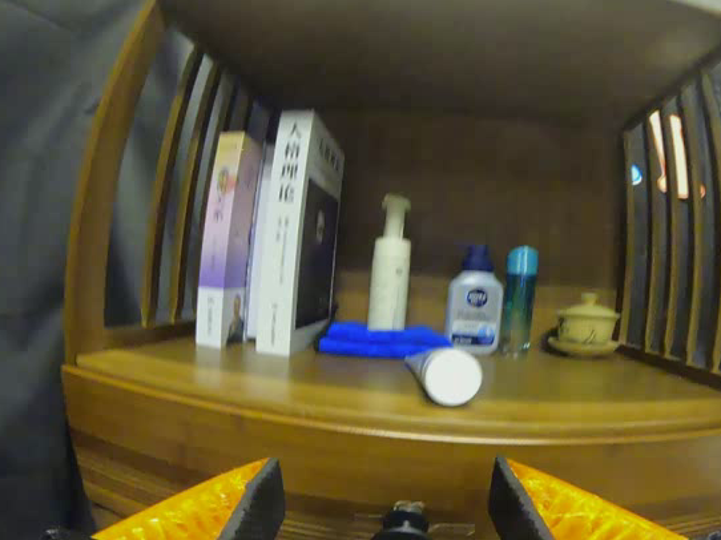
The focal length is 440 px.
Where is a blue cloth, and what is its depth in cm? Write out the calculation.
Position in the image: (351, 341)
Edge pixels: (321, 338), (450, 345)
Span in pixels = sqrt((450 - 321)^2 + (345 - 338)^2) = 129 px
Physical span: about 12.7 cm
Distance from the camera = focal length * physical span / span in pixels = 440 * 12.7 / 129 = 43.3 cm
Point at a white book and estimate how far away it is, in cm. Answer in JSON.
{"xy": [298, 261], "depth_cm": 39.7}
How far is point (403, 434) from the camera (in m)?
0.234
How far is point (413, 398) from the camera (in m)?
0.289
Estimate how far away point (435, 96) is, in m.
0.521
